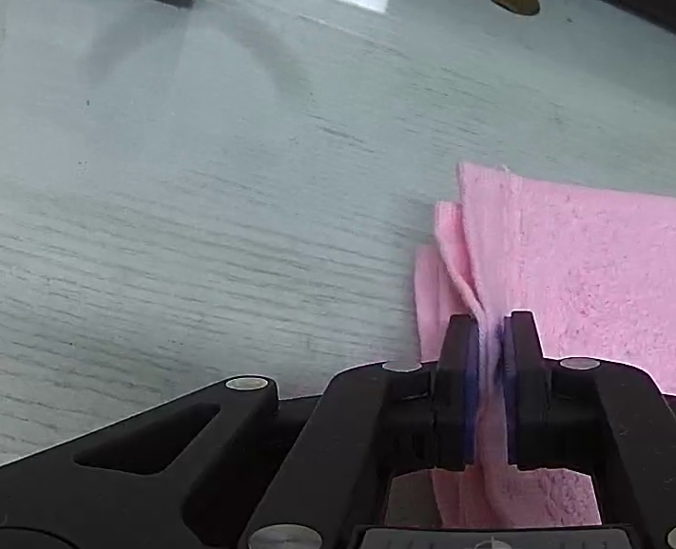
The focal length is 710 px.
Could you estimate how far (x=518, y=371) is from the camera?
4.55 inches

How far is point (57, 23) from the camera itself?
8.21 inches

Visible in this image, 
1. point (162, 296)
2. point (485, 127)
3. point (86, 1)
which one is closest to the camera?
point (162, 296)

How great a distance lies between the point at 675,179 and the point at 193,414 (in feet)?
0.822

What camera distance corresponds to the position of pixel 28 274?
6.37 inches

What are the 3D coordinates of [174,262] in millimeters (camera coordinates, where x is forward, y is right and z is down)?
(178, -42, -2)

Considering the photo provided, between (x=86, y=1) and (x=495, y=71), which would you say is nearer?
(x=86, y=1)

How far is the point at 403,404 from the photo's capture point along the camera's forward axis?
10.9cm

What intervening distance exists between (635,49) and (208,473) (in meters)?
0.333

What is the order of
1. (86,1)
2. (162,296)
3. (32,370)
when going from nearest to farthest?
(32,370) < (162,296) < (86,1)

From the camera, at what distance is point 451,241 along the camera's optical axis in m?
0.190

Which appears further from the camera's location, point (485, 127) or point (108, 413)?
point (485, 127)

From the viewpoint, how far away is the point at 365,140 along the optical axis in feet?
0.743

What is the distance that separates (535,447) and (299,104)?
0.151 metres

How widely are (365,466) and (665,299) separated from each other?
0.435 ft

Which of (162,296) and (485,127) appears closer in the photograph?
(162,296)

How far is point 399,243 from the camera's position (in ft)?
0.677

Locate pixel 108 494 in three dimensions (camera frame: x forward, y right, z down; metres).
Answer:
(0.073, -0.026, 0.024)

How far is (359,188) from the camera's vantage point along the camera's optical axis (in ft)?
0.702

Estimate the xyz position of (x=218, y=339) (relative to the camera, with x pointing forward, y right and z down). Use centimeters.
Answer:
(17.1, -2.9, 1.6)

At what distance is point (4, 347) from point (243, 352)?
0.058 metres

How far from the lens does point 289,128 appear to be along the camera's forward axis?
21.8 cm

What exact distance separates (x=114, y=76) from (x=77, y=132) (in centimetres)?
2.6
